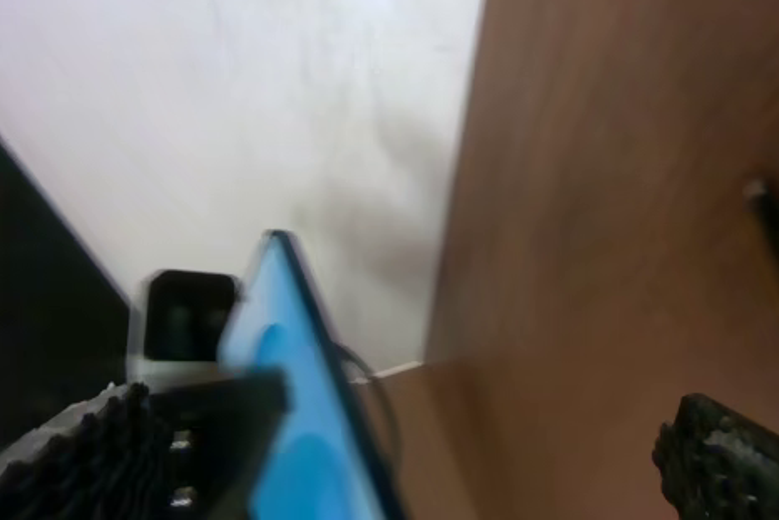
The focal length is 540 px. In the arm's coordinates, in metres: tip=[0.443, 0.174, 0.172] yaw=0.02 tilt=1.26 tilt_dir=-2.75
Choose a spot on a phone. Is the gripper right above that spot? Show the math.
Phone: pixel (305, 378)
Spot straight below the gripper: right of the image
Error right in the image ≈ -0.056 m
Error up in the image ≈ -0.073 m
Image right, in the arm's axes = (cos(yaw), sin(yaw)) = (cos(0.02), sin(0.02)) = (1.000, 0.020)
Image up, in the arm's axes = (-sin(yaw), cos(yaw)) = (-0.020, 1.000)
Move = error right × image right + error up × image up = -0.056 × (1.000, 0.020) + (-0.073) × (-0.020, 1.000) = (-0.055, -0.074) m
New position = tip + move = (0.443, 0.174) + (-0.055, -0.074) = (0.388, 0.100) m
Distance to move = √((-0.055)² + (-0.074)²) = 0.092 m
Lined up (within 0.02 m)? 0.092 ≥ 0.02, so no
